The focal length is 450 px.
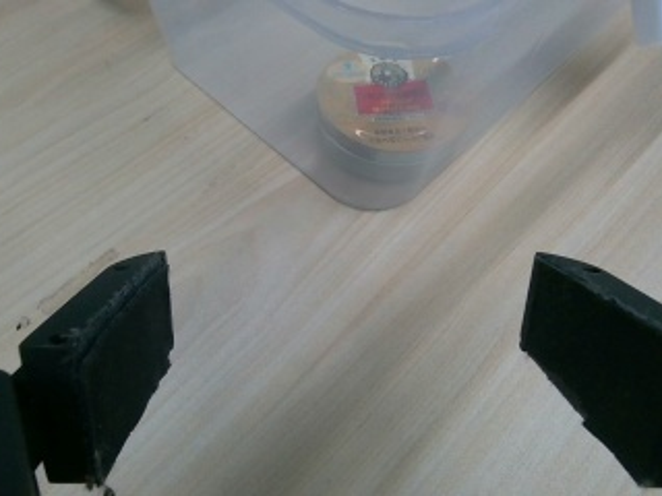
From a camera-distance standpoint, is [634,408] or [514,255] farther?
[514,255]

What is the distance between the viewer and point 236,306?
186 millimetres

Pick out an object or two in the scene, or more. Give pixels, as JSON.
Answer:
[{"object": "red label", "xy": [383, 98]}]

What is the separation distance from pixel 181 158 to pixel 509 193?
0.526ft

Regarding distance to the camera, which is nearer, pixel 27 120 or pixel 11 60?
pixel 27 120

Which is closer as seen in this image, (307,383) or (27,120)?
(307,383)

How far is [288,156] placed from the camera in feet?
0.716

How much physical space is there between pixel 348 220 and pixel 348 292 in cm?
3.5

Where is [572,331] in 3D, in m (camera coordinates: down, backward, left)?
(0.016, -0.085, -0.045)

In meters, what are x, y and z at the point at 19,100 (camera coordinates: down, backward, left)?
(-0.082, -0.237, 0.172)

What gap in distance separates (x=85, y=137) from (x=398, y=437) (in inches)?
8.14

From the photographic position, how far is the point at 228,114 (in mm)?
235

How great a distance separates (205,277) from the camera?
0.628 feet

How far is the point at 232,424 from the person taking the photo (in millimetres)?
165

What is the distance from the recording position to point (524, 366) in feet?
0.586

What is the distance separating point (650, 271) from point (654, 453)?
159mm

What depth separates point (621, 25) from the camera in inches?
10.68

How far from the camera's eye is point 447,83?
0.552 ft
